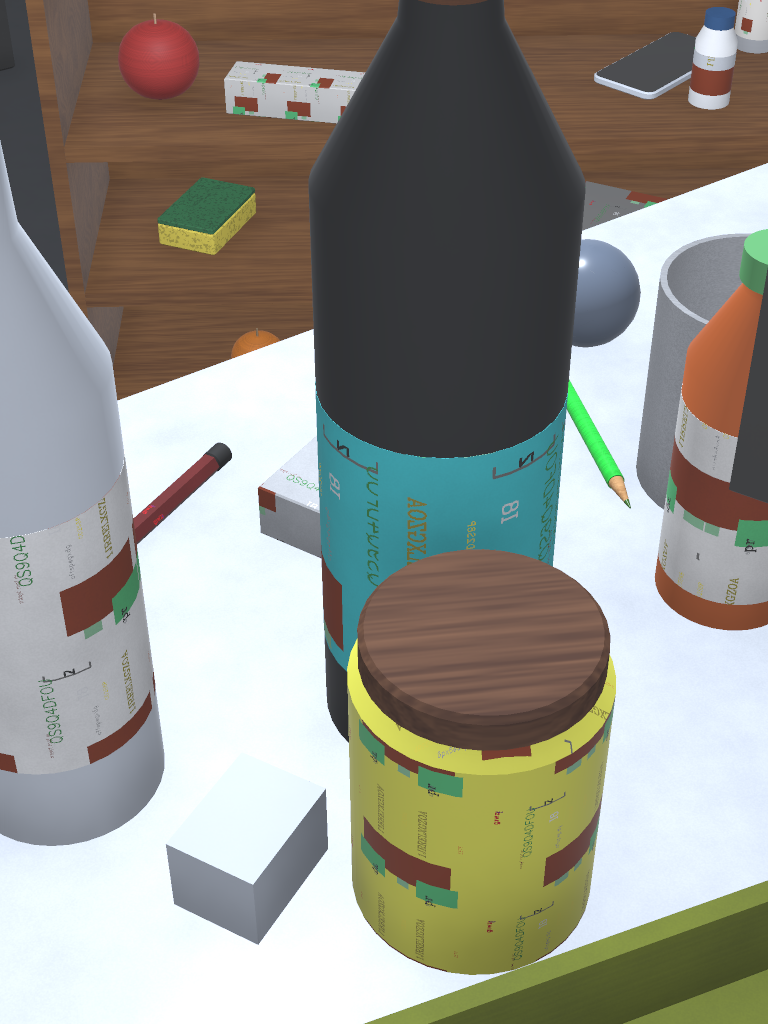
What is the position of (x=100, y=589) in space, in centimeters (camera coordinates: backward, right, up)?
(-52.3, -9.4, -2.6)

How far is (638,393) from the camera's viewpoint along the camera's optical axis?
0.812 meters

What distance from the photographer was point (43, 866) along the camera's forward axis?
57.8cm

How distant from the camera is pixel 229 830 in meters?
0.548

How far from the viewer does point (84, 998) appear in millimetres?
535

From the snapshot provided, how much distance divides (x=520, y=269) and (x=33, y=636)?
0.653ft

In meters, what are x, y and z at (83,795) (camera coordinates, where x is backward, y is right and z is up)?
(-0.572, -0.109, -0.103)

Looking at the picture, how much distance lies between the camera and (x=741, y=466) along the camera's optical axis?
55.2cm

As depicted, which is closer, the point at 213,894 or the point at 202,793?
the point at 213,894

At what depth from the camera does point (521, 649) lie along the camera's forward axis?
48.3 centimetres

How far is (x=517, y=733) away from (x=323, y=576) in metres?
0.148

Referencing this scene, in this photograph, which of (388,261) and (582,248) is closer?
(388,261)

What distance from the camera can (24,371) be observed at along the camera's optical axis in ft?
1.531

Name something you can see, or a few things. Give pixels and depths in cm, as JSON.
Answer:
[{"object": "jar", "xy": [477, 758], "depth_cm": 47.1}, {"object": "block", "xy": [248, 847], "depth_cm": 54.2}]

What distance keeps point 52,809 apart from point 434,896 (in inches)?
5.95

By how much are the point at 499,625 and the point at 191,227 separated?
1.307 m

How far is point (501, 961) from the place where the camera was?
0.531 metres

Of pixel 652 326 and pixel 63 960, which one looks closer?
pixel 63 960
